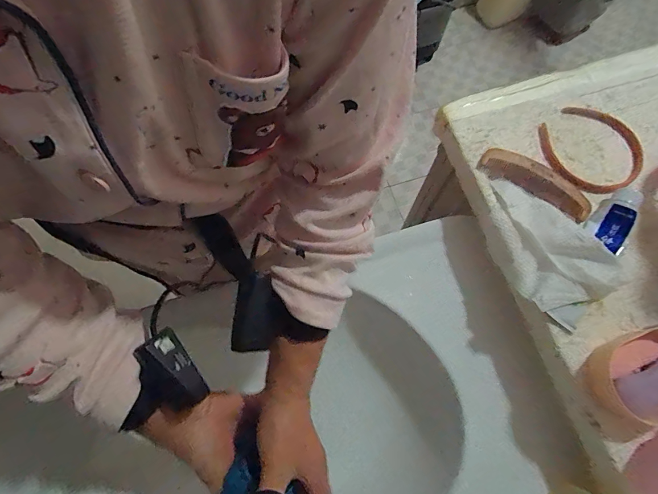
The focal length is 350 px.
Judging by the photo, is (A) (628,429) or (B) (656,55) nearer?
(A) (628,429)

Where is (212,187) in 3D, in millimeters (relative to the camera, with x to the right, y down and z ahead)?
(-91, -47, 278)

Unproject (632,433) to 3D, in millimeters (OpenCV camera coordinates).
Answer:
(320, 196, 366)

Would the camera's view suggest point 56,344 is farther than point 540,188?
No

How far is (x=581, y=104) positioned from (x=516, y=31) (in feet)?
4.909

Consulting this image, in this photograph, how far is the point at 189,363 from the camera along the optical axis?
1.064 feet

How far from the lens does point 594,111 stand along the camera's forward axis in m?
0.504

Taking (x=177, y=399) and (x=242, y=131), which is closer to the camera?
(x=242, y=131)

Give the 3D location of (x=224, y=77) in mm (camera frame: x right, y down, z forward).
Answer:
(-52, -85, 177)

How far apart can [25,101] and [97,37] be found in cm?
4.6

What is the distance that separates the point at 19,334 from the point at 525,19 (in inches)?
83.45

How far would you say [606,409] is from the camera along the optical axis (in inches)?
15.13

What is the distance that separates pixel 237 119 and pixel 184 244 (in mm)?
222

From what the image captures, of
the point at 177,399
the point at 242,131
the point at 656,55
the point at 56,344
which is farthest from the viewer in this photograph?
the point at 656,55

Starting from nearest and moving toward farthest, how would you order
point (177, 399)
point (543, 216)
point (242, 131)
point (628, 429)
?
point (242, 131)
point (177, 399)
point (628, 429)
point (543, 216)

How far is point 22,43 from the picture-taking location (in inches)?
5.90

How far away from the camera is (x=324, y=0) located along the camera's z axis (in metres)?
0.171

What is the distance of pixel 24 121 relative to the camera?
0.166m

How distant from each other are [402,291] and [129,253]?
362mm

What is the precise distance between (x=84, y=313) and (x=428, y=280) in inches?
16.62

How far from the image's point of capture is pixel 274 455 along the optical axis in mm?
322

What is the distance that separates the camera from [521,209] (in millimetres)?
457

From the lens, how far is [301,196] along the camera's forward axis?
313 millimetres
